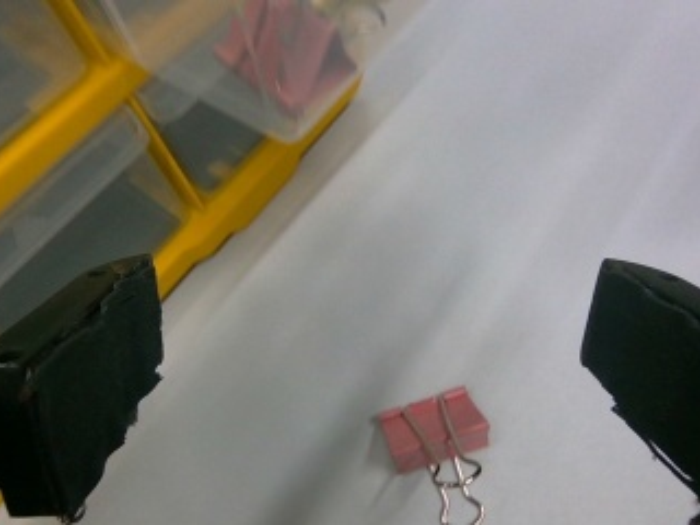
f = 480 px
How far away from the viewer does point (47, 226) sit? Answer in cm. Roughly is fine. Digits only.
17

what is distance of the clip @ (434, 427) to the camera
Answer in cm. Roughly is fine. Digits only.
20

From this vantage point, how far off is point (147, 134)? Answer in cm. Roughly is fine. Digits only.
19

Estimate depth: point (670, 226). Answer in cm. Roughly is fine. Digits only.
25

